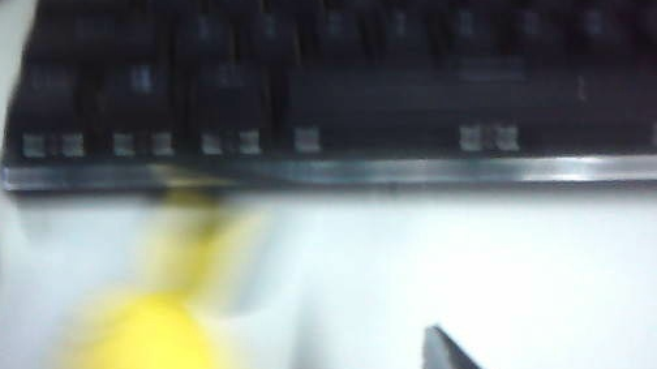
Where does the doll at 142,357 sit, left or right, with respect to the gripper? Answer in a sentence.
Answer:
For alignment with the doll at 142,357, the direction of travel is left.
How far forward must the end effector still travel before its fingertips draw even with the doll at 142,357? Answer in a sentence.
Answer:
The along-axis distance from the fingertips to the doll at 142,357 works out to 2.8 centimetres.
